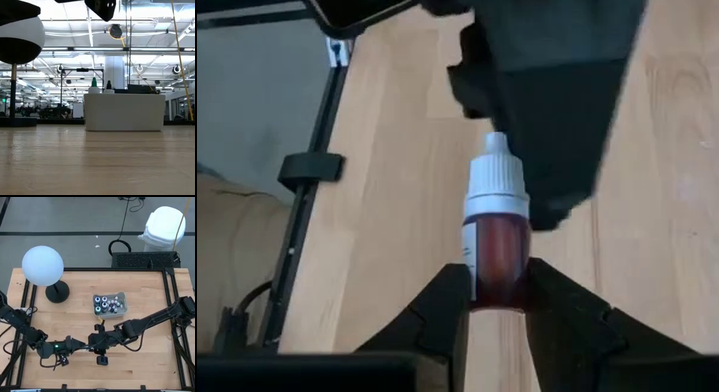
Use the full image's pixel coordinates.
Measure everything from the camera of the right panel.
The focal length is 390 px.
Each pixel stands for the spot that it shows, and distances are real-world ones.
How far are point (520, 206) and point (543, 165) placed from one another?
0.043 feet

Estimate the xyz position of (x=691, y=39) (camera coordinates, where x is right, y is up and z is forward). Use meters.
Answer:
(0.195, 0.131, 0.327)

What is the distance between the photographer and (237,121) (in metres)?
1.449

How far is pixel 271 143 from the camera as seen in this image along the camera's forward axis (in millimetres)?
1366

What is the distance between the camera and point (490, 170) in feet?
0.332

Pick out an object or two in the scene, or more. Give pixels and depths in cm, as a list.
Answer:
- small red bottle [495, 248]: 9.3 cm

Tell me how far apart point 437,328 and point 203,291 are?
594mm

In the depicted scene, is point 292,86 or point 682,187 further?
point 292,86

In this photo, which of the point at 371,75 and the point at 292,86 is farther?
the point at 292,86

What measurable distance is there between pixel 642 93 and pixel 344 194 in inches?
10.05

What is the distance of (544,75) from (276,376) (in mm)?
74

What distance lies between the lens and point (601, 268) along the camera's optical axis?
0.865ft

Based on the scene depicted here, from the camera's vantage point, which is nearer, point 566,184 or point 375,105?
point 566,184

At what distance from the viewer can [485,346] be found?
0.255 m

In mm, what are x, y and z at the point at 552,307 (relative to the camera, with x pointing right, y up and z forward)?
(19, -23, 78)

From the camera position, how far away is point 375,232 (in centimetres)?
30.5

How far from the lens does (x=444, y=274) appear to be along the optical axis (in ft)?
0.305

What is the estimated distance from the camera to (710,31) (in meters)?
0.327
